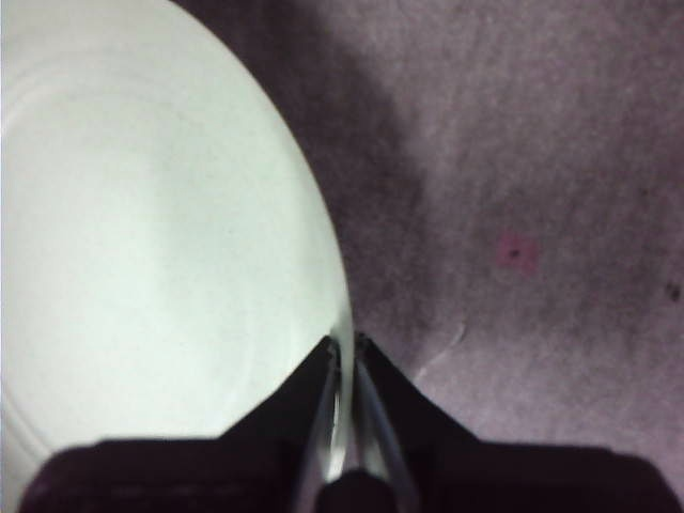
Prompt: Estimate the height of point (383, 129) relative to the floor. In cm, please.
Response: 0.0

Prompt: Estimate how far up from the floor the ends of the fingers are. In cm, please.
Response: 1.5

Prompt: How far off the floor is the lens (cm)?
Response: 13.7

